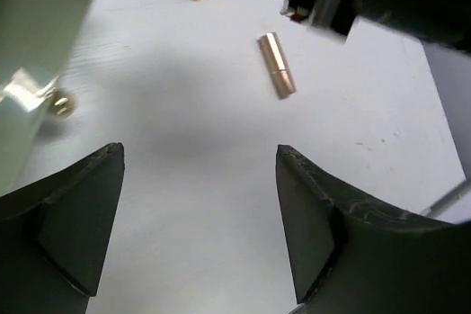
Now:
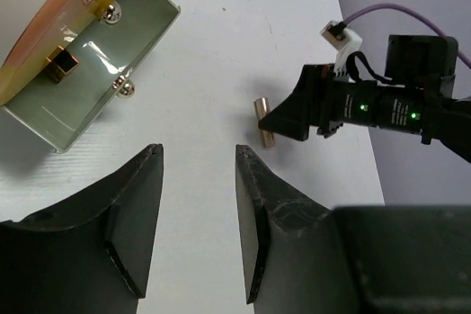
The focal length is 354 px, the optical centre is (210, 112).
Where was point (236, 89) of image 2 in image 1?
[231, 31]
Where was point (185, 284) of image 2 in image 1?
[213, 291]
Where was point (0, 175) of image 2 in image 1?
out of view
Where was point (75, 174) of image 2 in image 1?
hidden
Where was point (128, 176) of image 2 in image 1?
on the gripper
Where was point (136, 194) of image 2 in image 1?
on the gripper
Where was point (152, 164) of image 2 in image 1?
on the gripper
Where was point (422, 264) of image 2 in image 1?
on the gripper
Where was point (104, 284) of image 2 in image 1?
on the gripper
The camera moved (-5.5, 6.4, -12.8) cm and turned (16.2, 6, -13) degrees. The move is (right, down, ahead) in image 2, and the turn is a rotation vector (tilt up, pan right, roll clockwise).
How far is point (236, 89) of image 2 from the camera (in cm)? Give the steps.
In image 1: (231, 31)
Lens distortion: small
With the camera's turn undone = (231, 31) rotated by (-16.2, -6, 13) degrees = (200, 134)
Parallax in y = 134 - 89 = 45 px
Pixels from centre = 134 - 112 = 22 px
Depth = (focal length × move down - pixels from centre × move ahead) / parallax = (354 × 6.4 - 22 × (-12.8)) / 45 = (2265.6 - (-281.6)) / 45 = 2547.2 / 45 = 56.6 cm
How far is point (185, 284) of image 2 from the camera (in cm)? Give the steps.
In image 1: (213, 291)
Lens distortion: small
With the camera's turn undone = (213, 291) rotated by (-16.2, -6, 13) degrees = (109, 435)
Parallax in y = 435 - 284 = 151 px
Pixels from centre = 435 - 112 = 323 px
Depth = (focal length × move down - pixels from centre × move ahead) / parallax = (354 × 6.4 - 323 × (-12.8)) / 151 = (2265.6 - (-4134.4)) / 151 = 6400 / 151 = 42.4 cm
